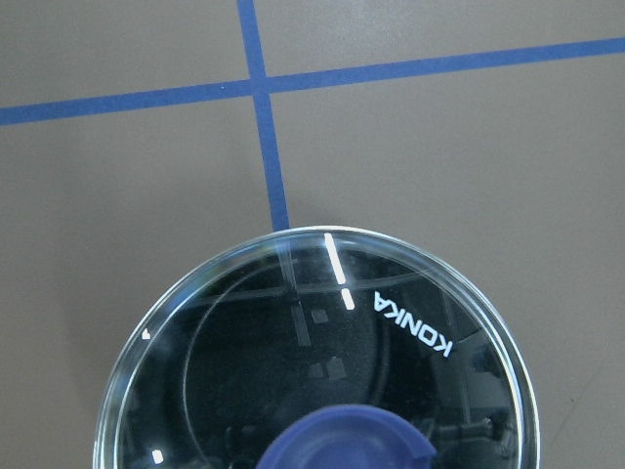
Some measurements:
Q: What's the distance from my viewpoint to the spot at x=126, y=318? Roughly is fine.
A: 27 centimetres
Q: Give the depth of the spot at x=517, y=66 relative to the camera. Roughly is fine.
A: 29 centimetres
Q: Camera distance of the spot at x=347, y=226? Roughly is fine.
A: 28 centimetres
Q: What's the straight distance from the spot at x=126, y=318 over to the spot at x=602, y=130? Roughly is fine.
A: 32 centimetres
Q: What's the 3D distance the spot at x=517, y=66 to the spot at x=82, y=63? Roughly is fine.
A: 27 centimetres
